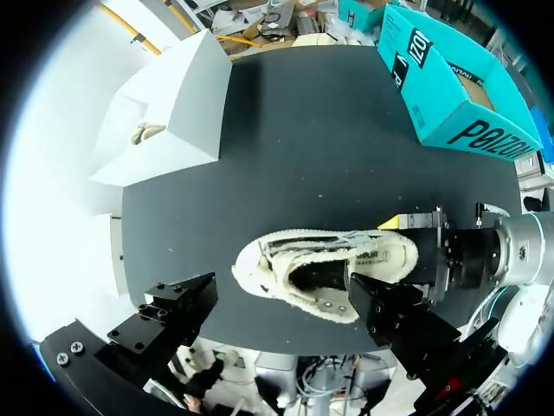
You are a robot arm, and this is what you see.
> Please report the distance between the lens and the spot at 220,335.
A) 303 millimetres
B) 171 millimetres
A
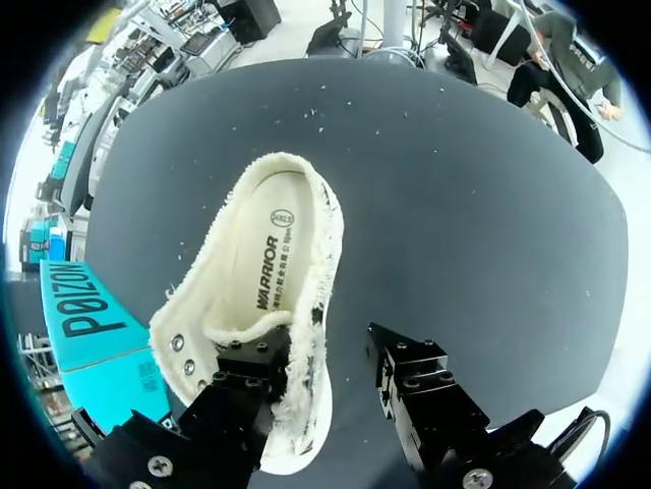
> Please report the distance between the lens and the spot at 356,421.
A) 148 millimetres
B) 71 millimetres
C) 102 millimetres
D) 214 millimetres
A
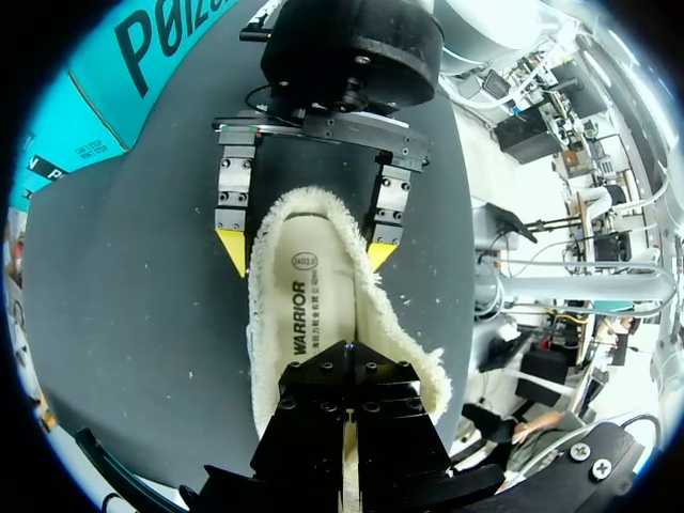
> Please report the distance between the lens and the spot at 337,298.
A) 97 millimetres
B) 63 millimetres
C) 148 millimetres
C
